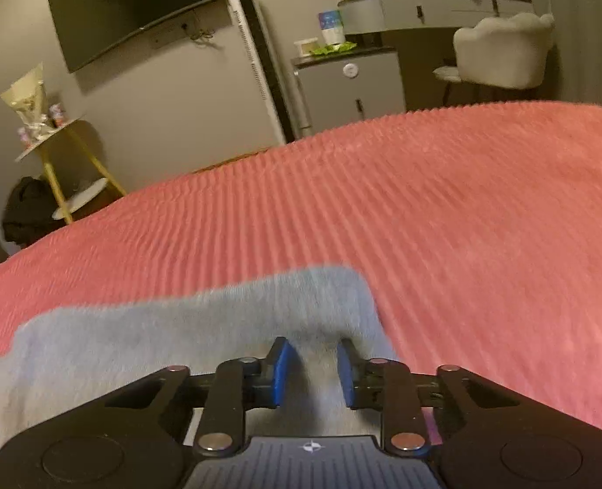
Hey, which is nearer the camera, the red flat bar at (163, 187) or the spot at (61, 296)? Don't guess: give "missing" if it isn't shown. missing
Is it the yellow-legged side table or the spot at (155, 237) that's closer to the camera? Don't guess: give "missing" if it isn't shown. the spot at (155, 237)
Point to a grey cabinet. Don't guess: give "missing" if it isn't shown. (346, 86)
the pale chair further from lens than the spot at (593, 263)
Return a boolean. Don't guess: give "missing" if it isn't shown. true
